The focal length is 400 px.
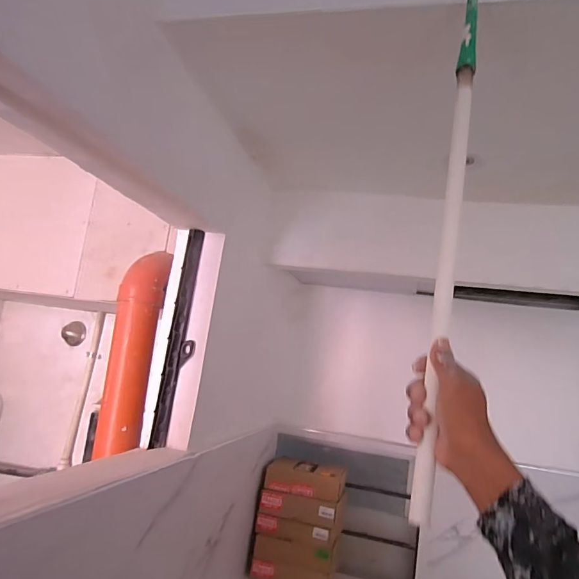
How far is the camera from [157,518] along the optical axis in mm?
840

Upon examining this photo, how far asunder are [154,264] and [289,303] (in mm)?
561

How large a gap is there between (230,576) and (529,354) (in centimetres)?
150.7

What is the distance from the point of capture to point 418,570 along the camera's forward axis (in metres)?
1.432

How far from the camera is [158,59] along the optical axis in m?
0.802

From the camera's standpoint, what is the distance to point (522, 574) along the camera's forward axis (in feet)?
0.937

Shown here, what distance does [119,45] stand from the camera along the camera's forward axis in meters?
0.730

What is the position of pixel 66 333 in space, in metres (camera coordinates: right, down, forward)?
(-1.094, 0.232, 2.105)

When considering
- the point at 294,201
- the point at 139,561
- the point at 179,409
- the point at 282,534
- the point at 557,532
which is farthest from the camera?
the point at 282,534

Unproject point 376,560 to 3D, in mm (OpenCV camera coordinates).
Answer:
(333, 1034, 1447)

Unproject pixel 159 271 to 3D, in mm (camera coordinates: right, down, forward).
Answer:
(-363, -43, 1198)

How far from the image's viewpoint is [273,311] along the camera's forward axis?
4.982 ft

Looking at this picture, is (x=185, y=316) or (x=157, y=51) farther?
(x=185, y=316)

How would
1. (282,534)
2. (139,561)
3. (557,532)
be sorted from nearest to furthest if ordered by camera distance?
(557,532) < (139,561) < (282,534)

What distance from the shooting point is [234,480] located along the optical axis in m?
1.230

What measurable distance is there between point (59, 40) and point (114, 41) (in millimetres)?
116

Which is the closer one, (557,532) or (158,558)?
(557,532)

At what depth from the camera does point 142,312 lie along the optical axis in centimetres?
117.8

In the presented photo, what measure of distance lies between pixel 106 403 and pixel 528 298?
147.5 cm

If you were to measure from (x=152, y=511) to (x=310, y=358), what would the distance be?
2.953 feet

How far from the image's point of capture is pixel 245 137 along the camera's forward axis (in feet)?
3.461

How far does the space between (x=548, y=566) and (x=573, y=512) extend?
63.65 inches
